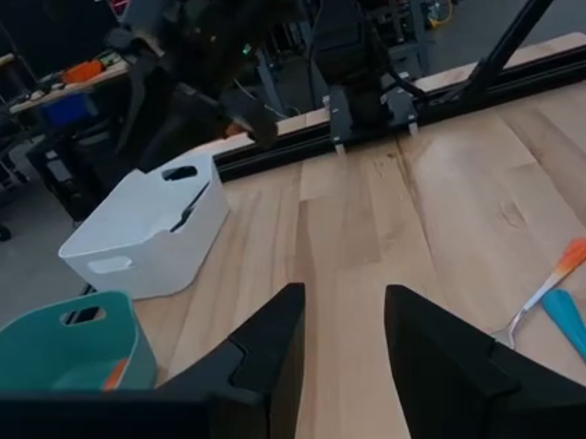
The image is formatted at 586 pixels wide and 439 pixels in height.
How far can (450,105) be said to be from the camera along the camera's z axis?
0.62 meters

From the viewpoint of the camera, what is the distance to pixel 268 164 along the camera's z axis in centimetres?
68.8

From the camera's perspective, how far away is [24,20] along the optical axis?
3.80 metres

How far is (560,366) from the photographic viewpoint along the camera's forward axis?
0.946 feet

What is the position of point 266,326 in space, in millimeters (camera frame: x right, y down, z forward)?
(-5, 19, 80)

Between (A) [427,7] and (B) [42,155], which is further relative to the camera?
(A) [427,7]

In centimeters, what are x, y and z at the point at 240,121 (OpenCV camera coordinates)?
(-4.0, -7.6, 35.3)

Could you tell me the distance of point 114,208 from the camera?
0.57 metres

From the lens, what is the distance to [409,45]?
142.20 inches

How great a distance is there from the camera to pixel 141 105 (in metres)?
0.39

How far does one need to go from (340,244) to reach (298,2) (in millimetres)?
238

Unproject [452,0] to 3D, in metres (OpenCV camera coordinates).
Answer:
(1.613, -2.209, 4.494)

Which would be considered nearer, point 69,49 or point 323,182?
point 323,182

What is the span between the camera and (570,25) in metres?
2.49

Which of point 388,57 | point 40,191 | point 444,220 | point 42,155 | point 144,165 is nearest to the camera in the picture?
point 144,165

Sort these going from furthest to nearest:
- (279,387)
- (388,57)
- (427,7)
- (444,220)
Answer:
(427,7)
(388,57)
(444,220)
(279,387)

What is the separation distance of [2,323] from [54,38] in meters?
2.64

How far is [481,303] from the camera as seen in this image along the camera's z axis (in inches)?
13.84

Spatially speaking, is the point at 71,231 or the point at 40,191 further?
the point at 40,191

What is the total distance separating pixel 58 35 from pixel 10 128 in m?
0.88

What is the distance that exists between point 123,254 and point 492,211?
37.8 centimetres

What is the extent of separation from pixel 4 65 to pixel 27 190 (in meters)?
1.03

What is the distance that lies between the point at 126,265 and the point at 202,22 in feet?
0.88
